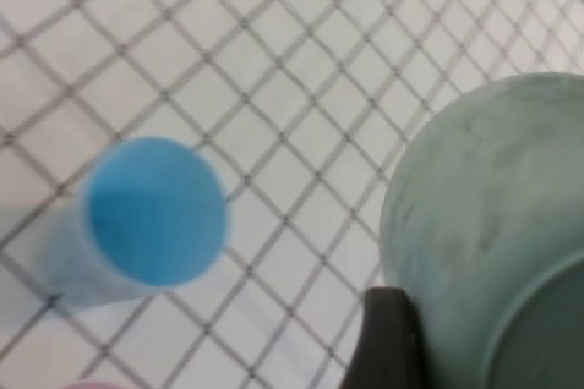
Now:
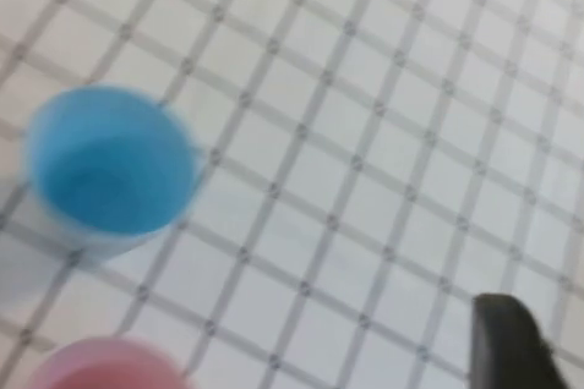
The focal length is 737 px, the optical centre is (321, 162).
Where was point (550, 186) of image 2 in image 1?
hidden
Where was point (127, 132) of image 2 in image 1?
[150, 187]
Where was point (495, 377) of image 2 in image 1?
on the gripper
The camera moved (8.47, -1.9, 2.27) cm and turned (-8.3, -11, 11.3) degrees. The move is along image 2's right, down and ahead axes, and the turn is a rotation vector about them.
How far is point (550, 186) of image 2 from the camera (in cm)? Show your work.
Match in image 1: hidden, so can't triangulate
Depth ≈ 53.4 cm
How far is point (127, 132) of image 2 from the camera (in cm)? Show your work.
Match in image 1: (150, 187)
Lens distortion: small
Without the rotation = (150, 187) rotated by (8.3, 11, -11.3) degrees = (291, 100)
Parallax in x = 291 − 127 = 164 px
Pixels from centre = 291 − 321 = -30 px
Depth = (focal length × move right − pixels from centre × move ahead) / parallax = (737 × 8.47 − (-30) × 2.27) / 164 = (6242.39 − (-68.1)) / 164 = 6310.49 / 164 = 38.5 cm
